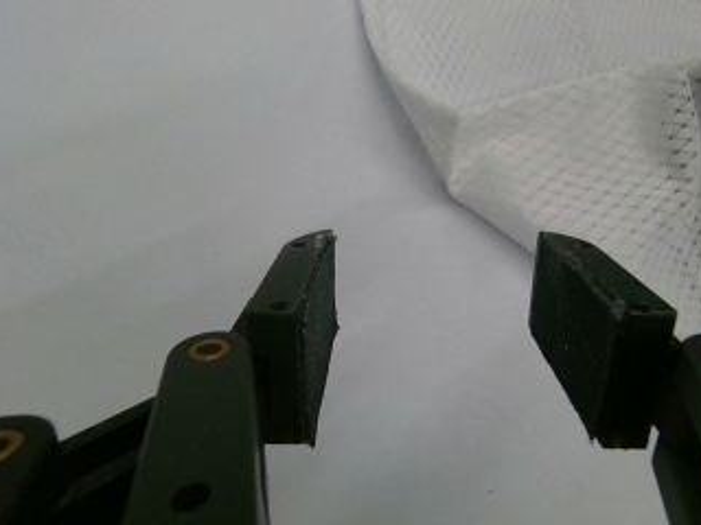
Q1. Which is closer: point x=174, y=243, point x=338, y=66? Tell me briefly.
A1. It looks like point x=174, y=243 is nearer.

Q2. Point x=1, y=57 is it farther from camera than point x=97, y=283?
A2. yes

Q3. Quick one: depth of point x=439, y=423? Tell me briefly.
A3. Its depth is about 15.8 cm.

